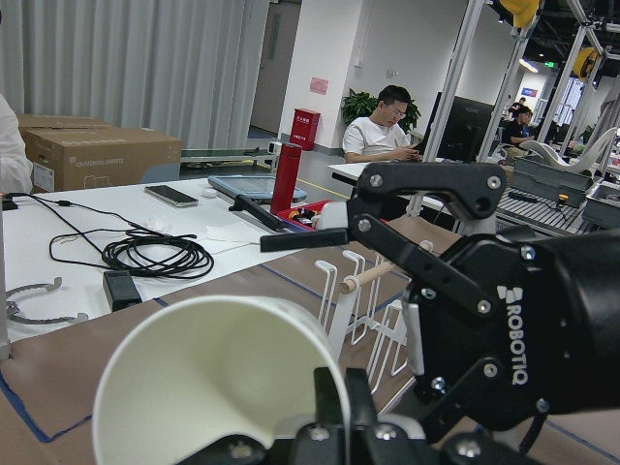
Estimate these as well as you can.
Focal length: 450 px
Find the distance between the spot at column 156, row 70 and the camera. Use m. 3.83 m.
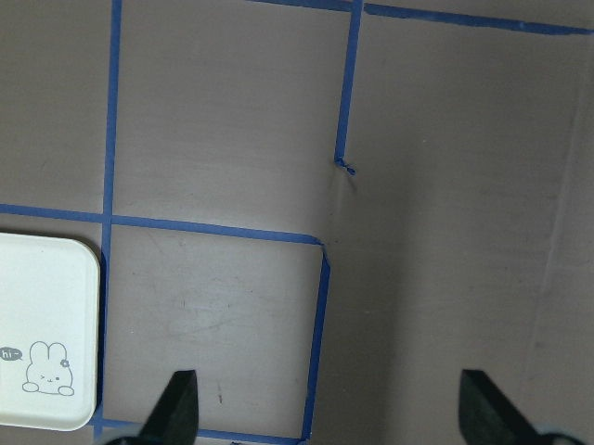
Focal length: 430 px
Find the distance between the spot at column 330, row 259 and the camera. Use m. 0.47 m.
